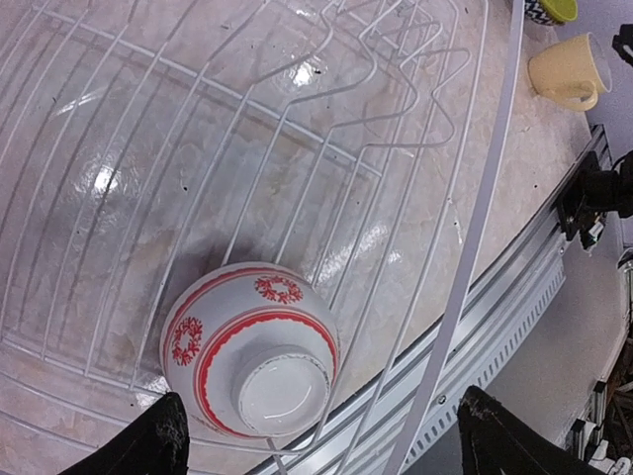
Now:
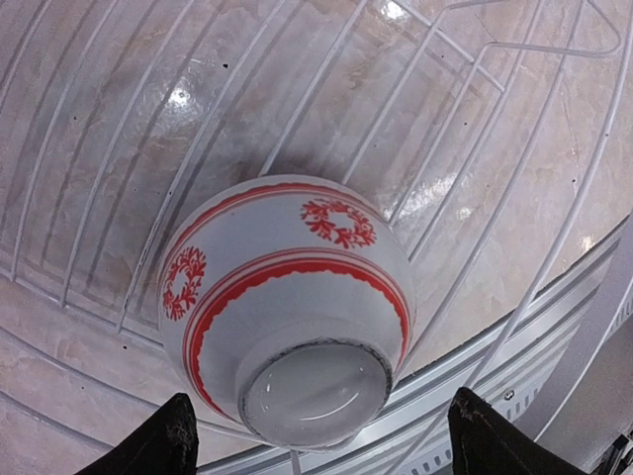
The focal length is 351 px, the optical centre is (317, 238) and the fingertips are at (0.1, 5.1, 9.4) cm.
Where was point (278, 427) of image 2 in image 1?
[264, 422]
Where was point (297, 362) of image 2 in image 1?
[268, 375]
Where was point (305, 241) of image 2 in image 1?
[260, 303]
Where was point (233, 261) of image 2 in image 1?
[219, 321]
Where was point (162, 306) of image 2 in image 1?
[172, 359]
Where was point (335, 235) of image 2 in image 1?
[277, 297]
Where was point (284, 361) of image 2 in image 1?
[260, 375]
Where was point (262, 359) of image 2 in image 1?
[247, 377]
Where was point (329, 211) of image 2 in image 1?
[271, 283]
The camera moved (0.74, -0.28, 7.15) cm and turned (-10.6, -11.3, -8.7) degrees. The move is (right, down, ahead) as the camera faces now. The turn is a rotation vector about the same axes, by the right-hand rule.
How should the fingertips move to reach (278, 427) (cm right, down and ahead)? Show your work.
In image 1: (264, 422)
Lens distortion: large, but it has little effect on this depth
Without the rotation = (264, 422) rotated by (10.6, 11.3, 8.7) degrees = (315, 340)
Parallax in y = 340 − 427 = -87 px
Pixels from centre = 340 − 238 = 102 px
Depth = (focal length × move down − pixels from centre × move ahead) / parallax = (351 × (-0.28) − 102 × 7.15) / (-87) = (-98.28 − 729.3) / (-87) = -827.58 / (-87) = 9.5 cm
Right of the camera ≈ -1.2 cm
Down from the camera ≈ 5.7 cm
Offset = (right, down, depth) − fingertips = (-1.2, 5.7, 9.5) − (0.1, 5.1, 9.4) = (-1.3, 0.6, 0.1) cm
Between the fingers? yes
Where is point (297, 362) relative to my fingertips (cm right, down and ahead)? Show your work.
In image 1: (268, 375)
Lens distortion: small
Without the rotation = (268, 375) rotated by (10.6, 11.3, 8.7) degrees = (324, 300)
Parallax in y = 300 − 362 = -62 px
Pixels from centre = 300 − 238 = 62 px
Depth = (focal length × move down − pixels from centre × move ahead) / parallax = (351 × (-0.28) − 62 × 7.15) / (-62) = (-98.28 − 443.3) / (-62) = -541.58 / (-62) = 8.7 cm
Right of the camera = (x − centre x) × depth / focal length = (297 − 317) × 8.7 / 351 = -0.5 cm
Down from the camera = (y − centre y) × depth / focal length = (362 − 238) × 8.7 / 351 = 3.1 cm
Offset = (right, down, depth) − fingertips = (-0.5, 3.1, 8.7) − (0.1, 5.1, 9.4) = (-0.6, -2.0, -0.7) cm
Between the fingers? no
